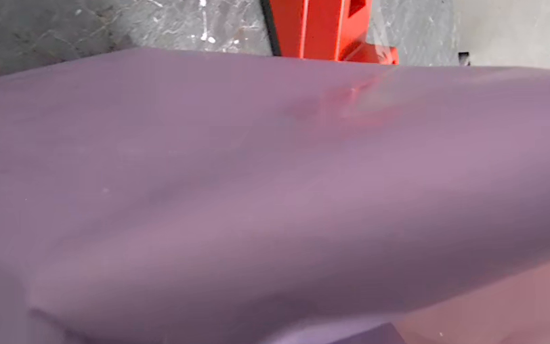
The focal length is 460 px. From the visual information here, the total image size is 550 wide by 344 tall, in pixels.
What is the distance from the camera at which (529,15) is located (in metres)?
0.654

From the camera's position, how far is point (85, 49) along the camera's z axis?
197mm

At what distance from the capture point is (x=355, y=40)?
0.302 meters

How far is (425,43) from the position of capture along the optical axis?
0.564 meters

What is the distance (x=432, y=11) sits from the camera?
1.883 feet

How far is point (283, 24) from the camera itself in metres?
0.287

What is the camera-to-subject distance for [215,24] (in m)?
0.259

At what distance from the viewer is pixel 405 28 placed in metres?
0.500

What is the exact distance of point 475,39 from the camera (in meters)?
0.712
